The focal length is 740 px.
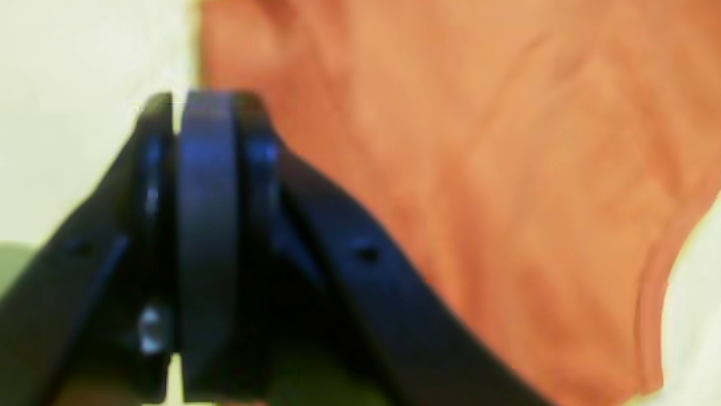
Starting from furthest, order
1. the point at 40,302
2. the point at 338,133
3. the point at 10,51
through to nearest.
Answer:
the point at 338,133
the point at 10,51
the point at 40,302

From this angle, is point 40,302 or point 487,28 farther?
point 487,28

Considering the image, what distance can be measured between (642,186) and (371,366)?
31.2 centimetres

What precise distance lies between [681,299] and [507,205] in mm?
131

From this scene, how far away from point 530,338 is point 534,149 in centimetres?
7.2

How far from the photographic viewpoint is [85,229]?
0.084 metres

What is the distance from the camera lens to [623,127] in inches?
13.80

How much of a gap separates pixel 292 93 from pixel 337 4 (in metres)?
0.035

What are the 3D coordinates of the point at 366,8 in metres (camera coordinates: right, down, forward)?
(0.001, -0.064, 0.245)

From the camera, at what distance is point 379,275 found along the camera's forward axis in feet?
0.270

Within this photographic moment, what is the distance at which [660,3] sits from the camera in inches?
15.14

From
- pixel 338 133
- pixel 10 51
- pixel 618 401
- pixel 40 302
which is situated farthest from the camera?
pixel 618 401

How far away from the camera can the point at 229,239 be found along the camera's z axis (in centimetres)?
9.1

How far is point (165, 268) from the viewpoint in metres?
0.094

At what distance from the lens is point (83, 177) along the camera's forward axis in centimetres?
17.3

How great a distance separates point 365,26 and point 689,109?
0.216 meters

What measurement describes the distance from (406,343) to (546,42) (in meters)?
0.264

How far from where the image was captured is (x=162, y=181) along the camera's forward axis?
93 mm

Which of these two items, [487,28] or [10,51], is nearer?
[10,51]

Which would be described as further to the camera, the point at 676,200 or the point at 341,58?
the point at 676,200

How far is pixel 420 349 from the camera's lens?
2.82 inches

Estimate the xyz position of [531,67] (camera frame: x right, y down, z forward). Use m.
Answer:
(0.065, -0.054, 0.306)

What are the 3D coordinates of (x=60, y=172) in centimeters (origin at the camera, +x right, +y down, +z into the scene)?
(-7.3, -0.7, 16.9)
